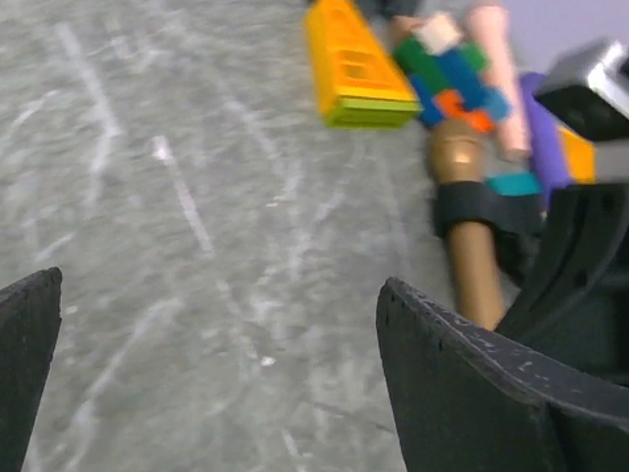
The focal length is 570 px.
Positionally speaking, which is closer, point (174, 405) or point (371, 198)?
point (174, 405)

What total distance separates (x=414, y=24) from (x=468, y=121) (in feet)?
0.46

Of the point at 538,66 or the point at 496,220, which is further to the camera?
the point at 538,66

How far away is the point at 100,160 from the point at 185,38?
0.15 metres

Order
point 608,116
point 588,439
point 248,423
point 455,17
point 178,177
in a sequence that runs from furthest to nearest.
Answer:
point 455,17 → point 178,177 → point 248,423 → point 608,116 → point 588,439

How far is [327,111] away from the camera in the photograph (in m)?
0.50

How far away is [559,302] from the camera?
24.1 centimetres

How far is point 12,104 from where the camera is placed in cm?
34.3

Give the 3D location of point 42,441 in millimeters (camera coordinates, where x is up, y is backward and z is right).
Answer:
(-103, -273, -136)

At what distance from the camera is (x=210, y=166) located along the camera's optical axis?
413 mm

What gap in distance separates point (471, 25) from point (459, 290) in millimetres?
390

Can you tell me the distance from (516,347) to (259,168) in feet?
1.16

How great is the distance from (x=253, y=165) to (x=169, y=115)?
0.245 feet

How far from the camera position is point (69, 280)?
0.32 metres

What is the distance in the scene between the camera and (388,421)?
1.322 ft

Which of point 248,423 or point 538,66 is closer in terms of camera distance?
point 248,423

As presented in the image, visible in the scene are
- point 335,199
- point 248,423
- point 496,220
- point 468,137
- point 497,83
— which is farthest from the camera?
point 497,83

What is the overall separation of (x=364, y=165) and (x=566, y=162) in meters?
0.27

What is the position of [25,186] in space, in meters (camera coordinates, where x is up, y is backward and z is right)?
(0.030, -0.324, -0.174)

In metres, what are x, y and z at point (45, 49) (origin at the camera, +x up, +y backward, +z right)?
(0.131, -0.375, -0.189)

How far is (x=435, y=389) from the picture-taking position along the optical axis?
108 millimetres

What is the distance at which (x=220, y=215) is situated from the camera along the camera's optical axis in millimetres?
399

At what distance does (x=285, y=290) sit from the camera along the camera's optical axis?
0.40 meters
